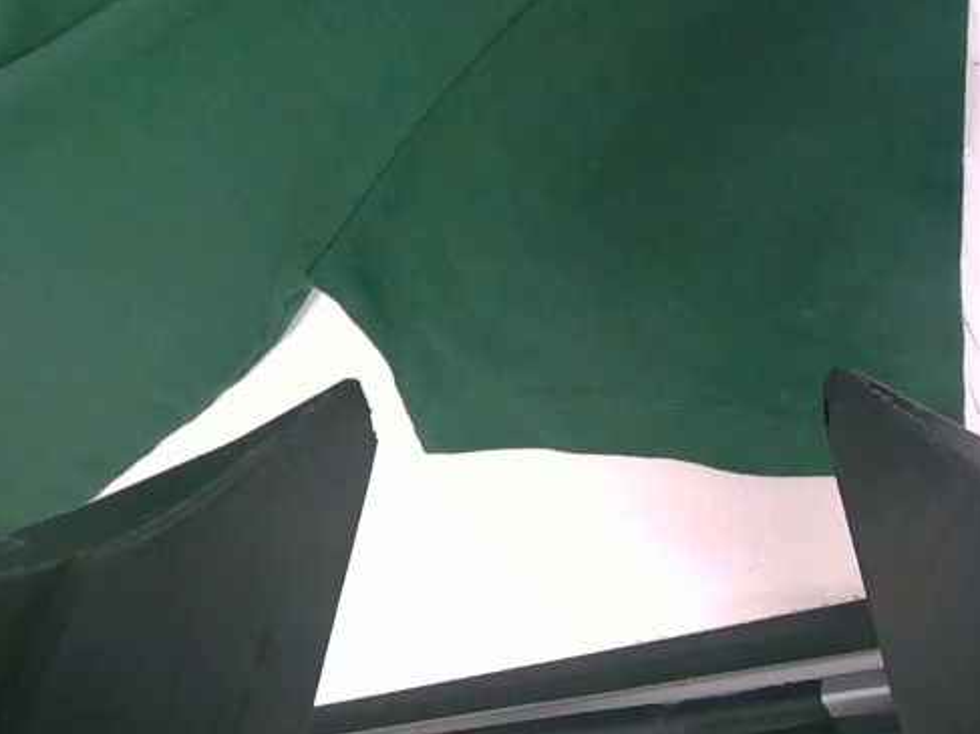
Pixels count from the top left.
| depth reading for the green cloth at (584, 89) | 217mm |
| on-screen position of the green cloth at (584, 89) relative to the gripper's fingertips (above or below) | above |
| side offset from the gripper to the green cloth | left by 5mm |
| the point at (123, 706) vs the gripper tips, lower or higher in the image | lower |
